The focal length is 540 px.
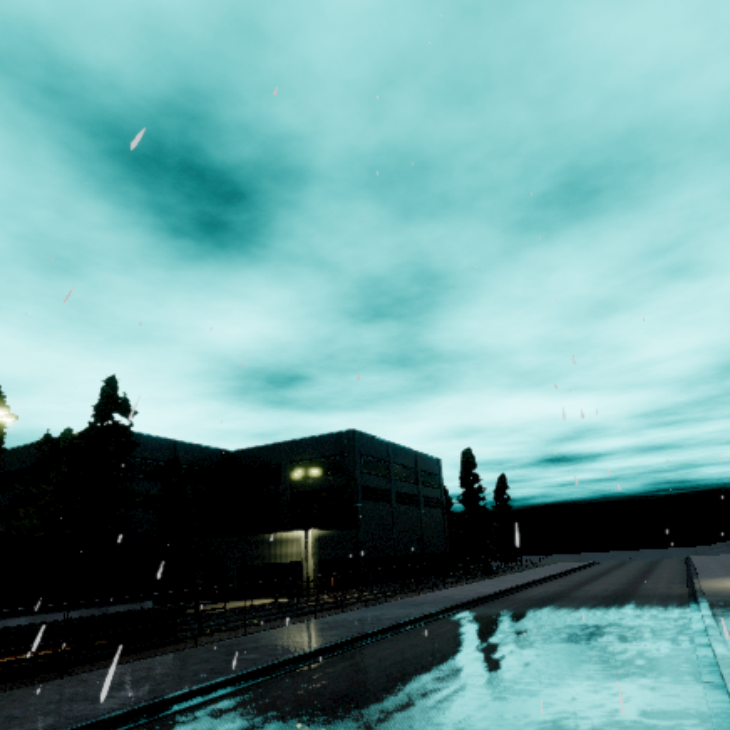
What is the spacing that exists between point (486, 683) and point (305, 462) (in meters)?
44.9

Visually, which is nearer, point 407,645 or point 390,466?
point 407,645

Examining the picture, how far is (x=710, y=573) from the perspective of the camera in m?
37.6

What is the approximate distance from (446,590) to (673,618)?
21.1 metres

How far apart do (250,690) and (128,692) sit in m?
2.93

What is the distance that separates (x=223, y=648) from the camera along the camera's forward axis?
1872 cm

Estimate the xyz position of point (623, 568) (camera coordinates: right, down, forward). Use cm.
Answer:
(2819, 2234, 5630)

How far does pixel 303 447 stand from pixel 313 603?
22.8 metres

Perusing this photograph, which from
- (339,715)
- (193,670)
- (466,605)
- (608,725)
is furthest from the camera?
(466,605)

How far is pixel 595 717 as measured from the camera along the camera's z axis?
9.39 metres

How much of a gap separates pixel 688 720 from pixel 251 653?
1298 cm

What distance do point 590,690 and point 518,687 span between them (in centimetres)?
157

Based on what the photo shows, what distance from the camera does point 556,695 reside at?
430 inches

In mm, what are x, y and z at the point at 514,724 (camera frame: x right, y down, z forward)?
(2739, 6573, 9357)

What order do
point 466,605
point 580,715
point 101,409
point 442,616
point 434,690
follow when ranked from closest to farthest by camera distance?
point 580,715 → point 434,690 → point 442,616 → point 466,605 → point 101,409

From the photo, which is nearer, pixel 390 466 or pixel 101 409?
pixel 101 409

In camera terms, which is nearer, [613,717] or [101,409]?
[613,717]

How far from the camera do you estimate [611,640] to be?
16552mm

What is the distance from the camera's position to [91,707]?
11.8m

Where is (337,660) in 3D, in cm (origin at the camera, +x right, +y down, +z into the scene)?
(-85, 940, 1651)

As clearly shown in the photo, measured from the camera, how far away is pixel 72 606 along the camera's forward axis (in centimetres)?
1662

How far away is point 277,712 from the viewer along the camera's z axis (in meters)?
11.2

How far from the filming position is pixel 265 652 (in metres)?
17.4
